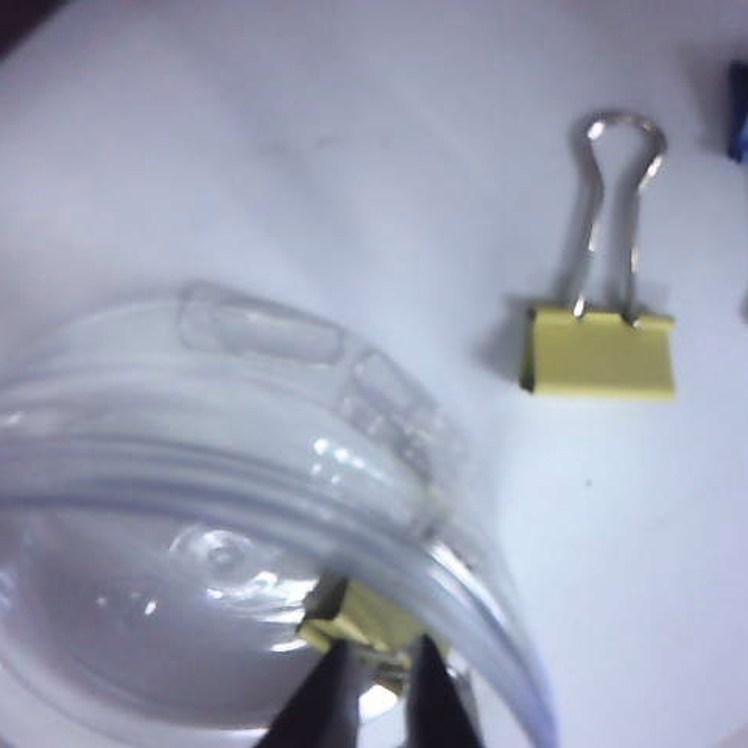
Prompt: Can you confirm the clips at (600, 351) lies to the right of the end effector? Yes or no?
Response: yes

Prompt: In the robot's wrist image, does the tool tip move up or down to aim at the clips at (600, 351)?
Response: In the picture, up.

